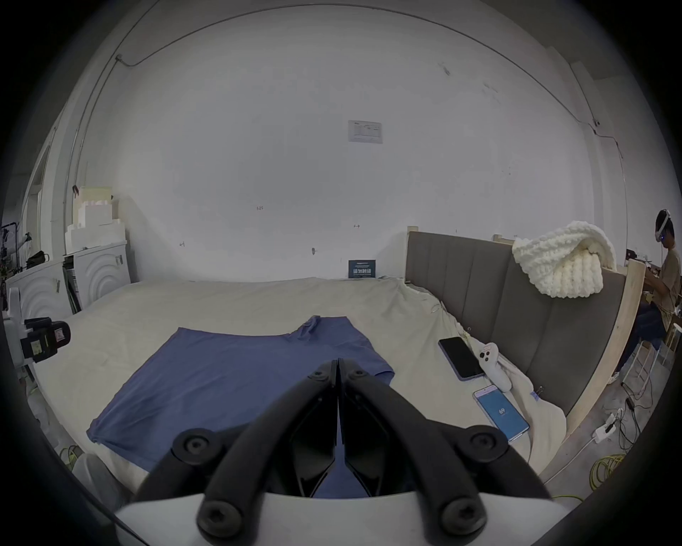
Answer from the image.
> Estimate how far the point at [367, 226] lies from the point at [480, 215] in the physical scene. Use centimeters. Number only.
91.4
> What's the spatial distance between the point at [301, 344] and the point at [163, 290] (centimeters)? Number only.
105.1
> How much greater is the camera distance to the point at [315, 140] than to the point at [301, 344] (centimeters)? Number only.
53.7
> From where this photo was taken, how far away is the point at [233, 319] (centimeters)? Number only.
68.5
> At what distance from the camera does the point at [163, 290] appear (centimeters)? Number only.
92.6
